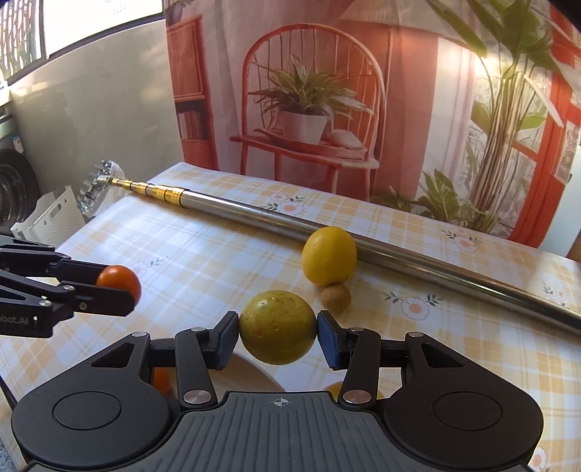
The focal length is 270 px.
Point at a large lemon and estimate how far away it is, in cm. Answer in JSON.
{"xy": [329, 253], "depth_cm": 24.9}
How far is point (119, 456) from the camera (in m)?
0.033
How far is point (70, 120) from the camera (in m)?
0.899
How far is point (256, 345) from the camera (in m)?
0.130
